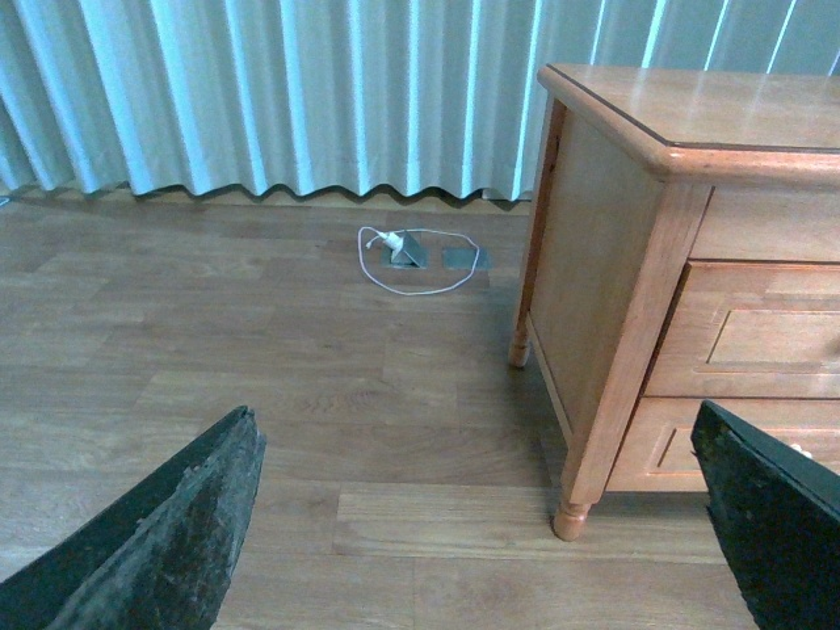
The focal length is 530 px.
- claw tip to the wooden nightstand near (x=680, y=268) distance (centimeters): 40
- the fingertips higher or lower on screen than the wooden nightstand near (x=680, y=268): lower
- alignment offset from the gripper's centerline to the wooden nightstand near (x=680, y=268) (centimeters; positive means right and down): (21, 11)
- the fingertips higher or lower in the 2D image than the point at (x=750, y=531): higher
